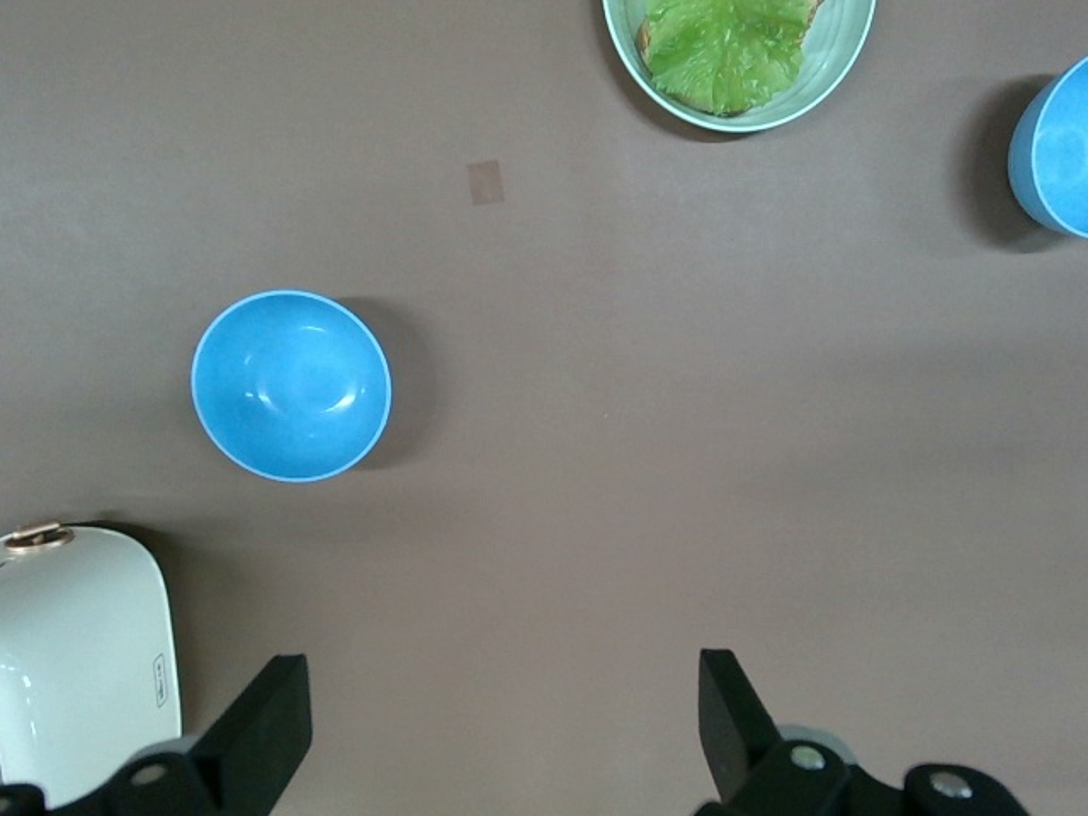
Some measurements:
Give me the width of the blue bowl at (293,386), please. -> 5.2 in or so.
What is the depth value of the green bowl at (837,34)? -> Around 18.8 in.
